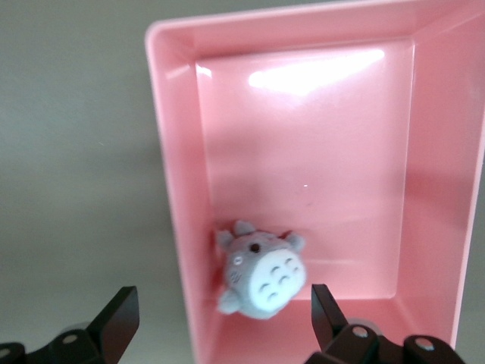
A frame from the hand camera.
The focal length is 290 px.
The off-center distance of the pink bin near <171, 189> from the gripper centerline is 1.9 in left.
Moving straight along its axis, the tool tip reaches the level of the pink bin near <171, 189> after 3.3 in.
